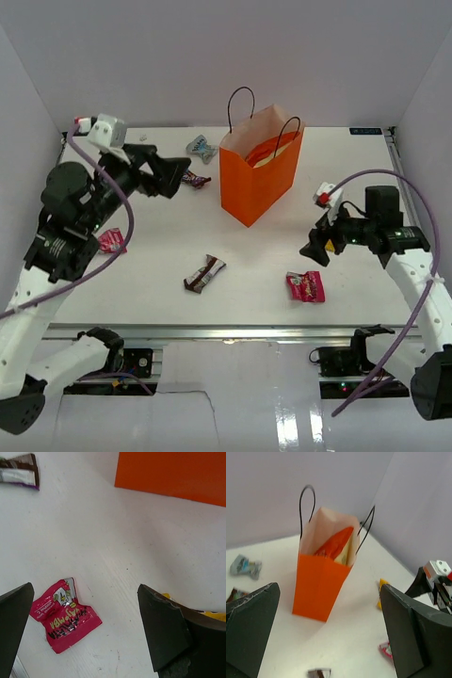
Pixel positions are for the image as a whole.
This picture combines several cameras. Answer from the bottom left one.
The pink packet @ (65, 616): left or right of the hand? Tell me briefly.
Left, no doubt.
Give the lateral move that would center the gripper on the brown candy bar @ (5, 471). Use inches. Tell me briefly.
Just about 5.5 inches to the left.
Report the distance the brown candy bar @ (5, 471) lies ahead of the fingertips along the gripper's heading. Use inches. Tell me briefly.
Roughly 9.2 inches.
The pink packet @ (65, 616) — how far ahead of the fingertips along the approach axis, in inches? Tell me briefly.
Around 1.7 inches forward.
